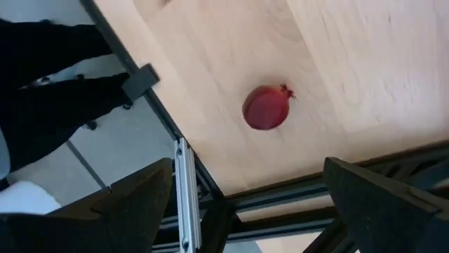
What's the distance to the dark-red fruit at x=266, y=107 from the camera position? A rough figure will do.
22 centimetres
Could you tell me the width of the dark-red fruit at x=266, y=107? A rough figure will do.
4 centimetres
